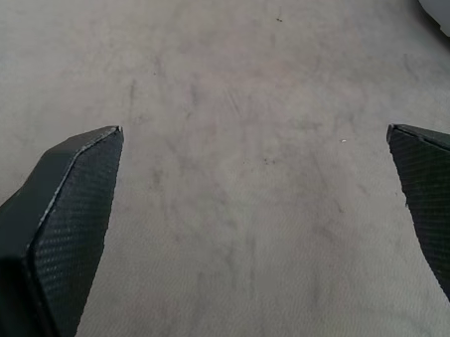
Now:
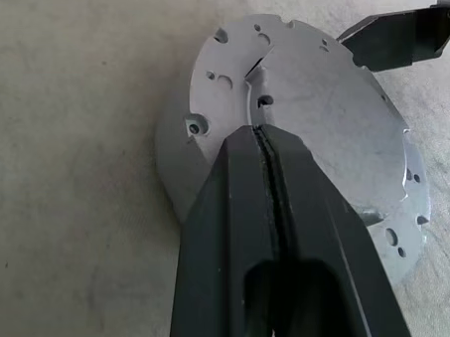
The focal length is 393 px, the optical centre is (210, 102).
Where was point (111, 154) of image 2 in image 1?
[394, 9]
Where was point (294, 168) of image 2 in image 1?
on the gripper
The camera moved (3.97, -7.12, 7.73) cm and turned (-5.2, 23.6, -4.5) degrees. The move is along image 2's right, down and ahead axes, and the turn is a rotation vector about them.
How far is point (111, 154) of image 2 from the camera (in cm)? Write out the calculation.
Same point in image 1: (394, 9)
Lens distortion: small
Corrected for the turn = (394, 9) rotated by (5.2, -23.6, 4.5) degrees = (230, -11)
Disparity in y = -11 - 154 = -165 px
Pixels from centre = -11 - 102 = -113 px
Depth = (focal length × move down - pixels from centre × move ahead) / disparity = (393 × (-7.12) - (-113) × 7.73) / (-165) = (-2798.16 - (-873.49)) / (-165) = -1924.67 / (-165) = 11.7 cm
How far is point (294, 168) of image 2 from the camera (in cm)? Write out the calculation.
Same point in image 1: it moves with the camera, so can't triangulate
Depth ≈ 7.3 cm
